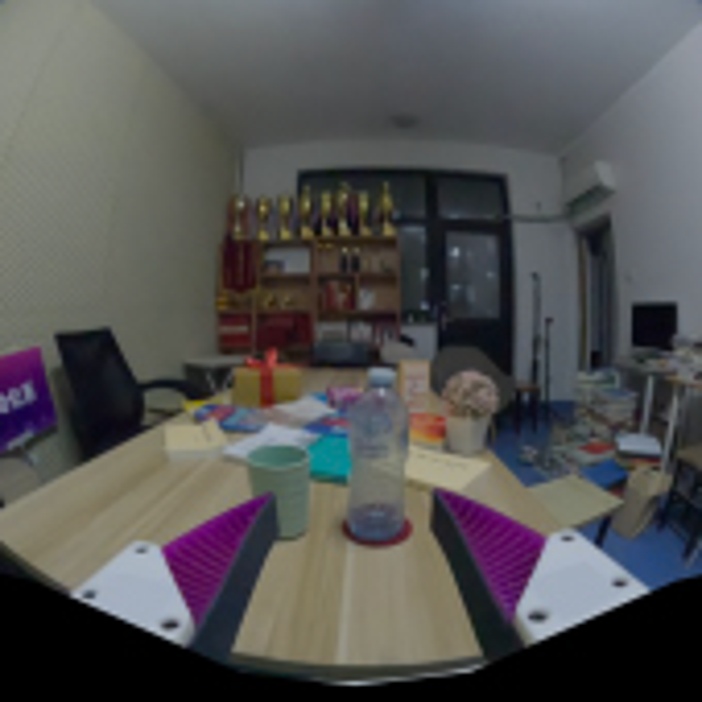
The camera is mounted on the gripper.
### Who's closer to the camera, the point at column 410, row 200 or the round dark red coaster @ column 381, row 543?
The round dark red coaster @ column 381, row 543.

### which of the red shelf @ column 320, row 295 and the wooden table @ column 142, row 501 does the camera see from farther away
The red shelf.

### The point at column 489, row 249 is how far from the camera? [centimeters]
363.8cm.

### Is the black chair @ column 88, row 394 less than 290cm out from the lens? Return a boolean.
True

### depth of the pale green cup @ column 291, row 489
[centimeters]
39.3cm.

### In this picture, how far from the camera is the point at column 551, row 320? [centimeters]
330.5cm.

